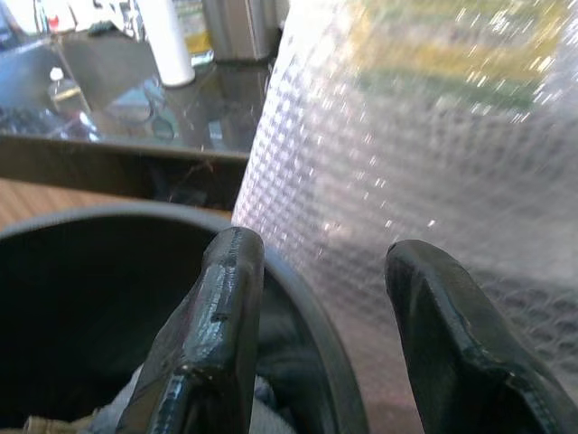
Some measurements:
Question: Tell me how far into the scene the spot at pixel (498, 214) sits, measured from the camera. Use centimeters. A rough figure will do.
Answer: about 14 cm

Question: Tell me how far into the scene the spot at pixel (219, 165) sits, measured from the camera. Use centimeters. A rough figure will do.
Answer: about 46 cm

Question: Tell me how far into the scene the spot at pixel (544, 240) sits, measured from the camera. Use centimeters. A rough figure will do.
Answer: about 14 cm

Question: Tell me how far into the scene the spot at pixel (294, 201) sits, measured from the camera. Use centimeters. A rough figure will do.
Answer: about 21 cm

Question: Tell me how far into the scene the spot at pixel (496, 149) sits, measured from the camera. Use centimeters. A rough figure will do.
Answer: about 13 cm

